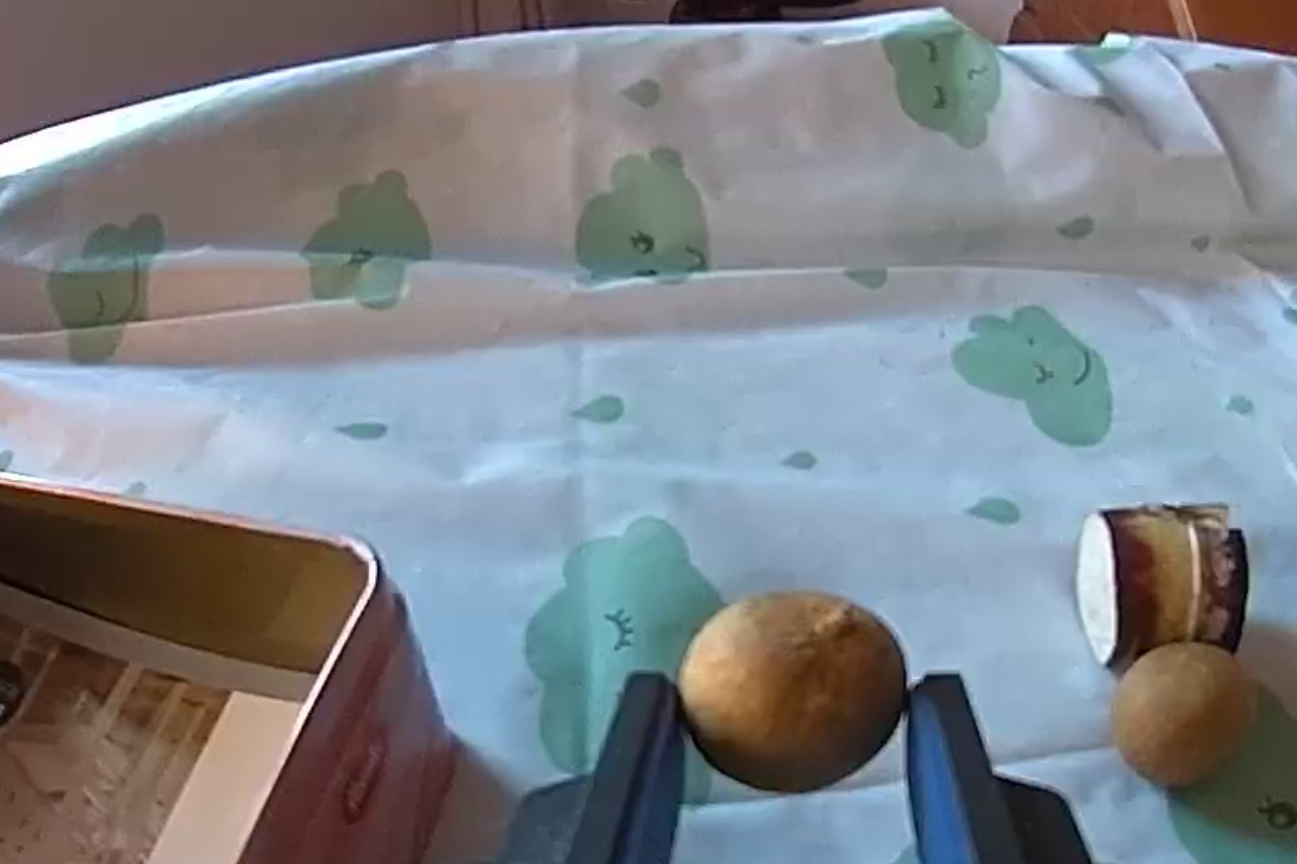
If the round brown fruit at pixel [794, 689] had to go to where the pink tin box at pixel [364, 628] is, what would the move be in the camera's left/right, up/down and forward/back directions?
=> Left: 63 mm, up: 0 mm and forward: 27 mm.
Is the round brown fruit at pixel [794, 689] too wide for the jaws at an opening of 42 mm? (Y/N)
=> N.
